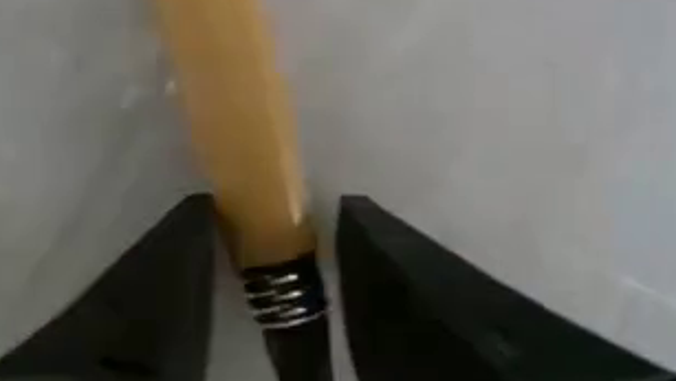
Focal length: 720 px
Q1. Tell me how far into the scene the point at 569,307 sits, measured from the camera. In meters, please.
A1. From where the picture was taken, the point at 569,307 is about 0.125 m away.

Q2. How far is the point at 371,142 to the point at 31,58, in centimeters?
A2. Measured in 3D, the distance from the point at 371,142 to the point at 31,58 is 5.6 cm.

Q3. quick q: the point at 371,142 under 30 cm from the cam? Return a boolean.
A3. true

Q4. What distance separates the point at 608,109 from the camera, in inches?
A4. The point at 608,109 is at a depth of 5.0 in.

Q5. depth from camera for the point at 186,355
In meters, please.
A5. The z-distance from the camera to the point at 186,355 is 0.077 m.

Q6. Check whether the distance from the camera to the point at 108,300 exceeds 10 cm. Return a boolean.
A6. false

